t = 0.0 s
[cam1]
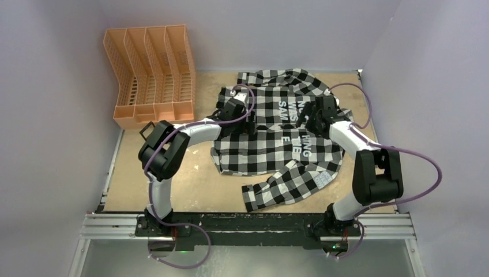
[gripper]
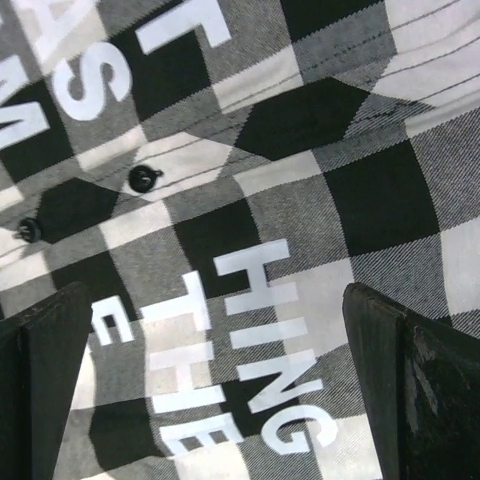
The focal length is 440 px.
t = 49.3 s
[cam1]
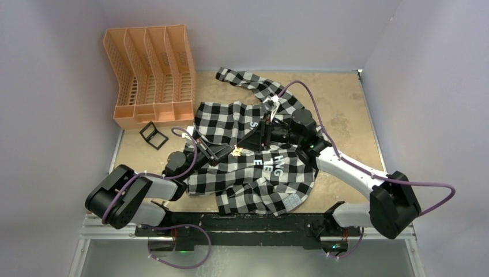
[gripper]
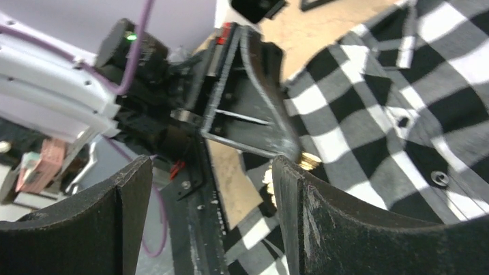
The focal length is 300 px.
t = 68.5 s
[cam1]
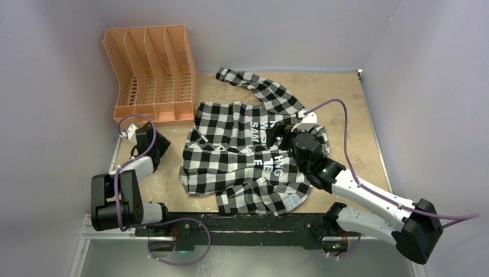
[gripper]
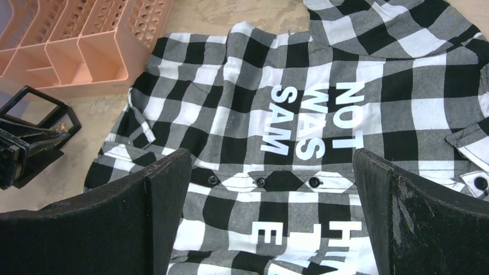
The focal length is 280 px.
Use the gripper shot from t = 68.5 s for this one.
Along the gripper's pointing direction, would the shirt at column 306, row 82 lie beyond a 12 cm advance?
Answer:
yes
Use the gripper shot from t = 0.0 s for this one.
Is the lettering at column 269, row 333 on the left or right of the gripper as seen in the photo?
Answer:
right
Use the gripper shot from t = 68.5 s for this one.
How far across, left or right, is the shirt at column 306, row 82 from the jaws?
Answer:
right by 4.5 cm
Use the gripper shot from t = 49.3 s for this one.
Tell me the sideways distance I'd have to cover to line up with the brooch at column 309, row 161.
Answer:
right by 6.5 cm
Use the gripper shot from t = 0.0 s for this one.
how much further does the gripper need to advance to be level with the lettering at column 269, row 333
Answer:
0.8 cm
